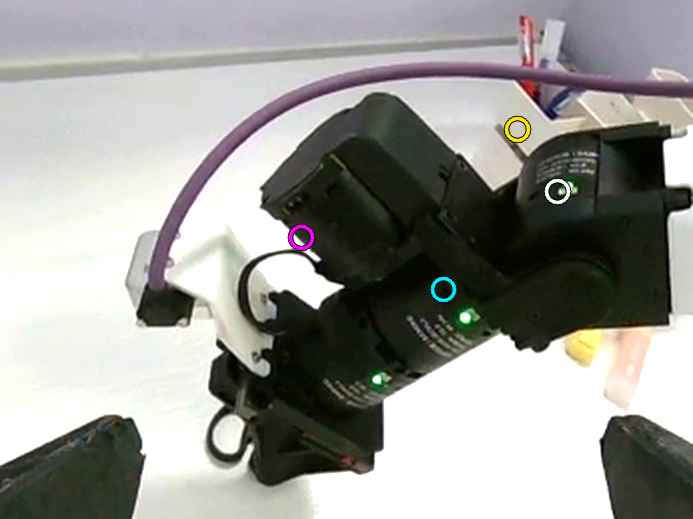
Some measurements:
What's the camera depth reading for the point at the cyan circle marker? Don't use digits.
Three hundred thirty millimetres.
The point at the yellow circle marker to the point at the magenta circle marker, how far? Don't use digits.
Three hundred forty-eight millimetres.
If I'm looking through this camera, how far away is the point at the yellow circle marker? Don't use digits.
Six hundred thirty-three millimetres.
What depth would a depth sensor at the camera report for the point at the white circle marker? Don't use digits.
Three hundred nine millimetres.
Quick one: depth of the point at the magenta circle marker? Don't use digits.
Three hundred thirty-seven millimetres.
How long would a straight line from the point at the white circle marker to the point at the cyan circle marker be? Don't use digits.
Sixty-two millimetres.
